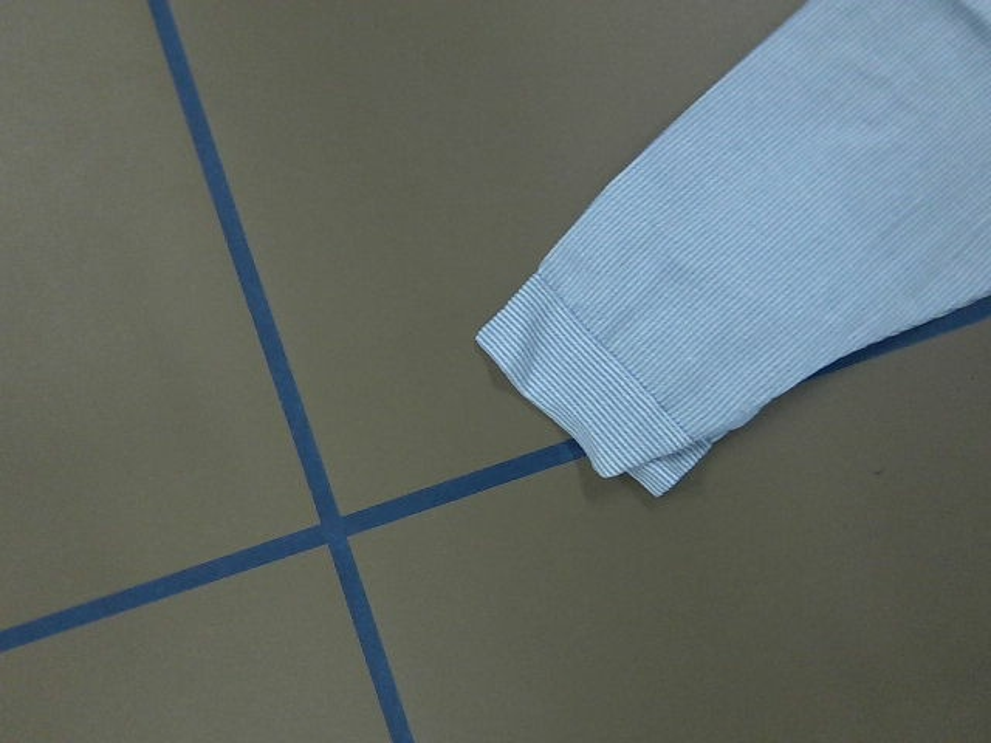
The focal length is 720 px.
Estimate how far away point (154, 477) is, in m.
0.354
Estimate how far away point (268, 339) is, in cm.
35.3
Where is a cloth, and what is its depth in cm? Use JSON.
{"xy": [802, 220], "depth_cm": 33.8}
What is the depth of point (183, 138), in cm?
35.9
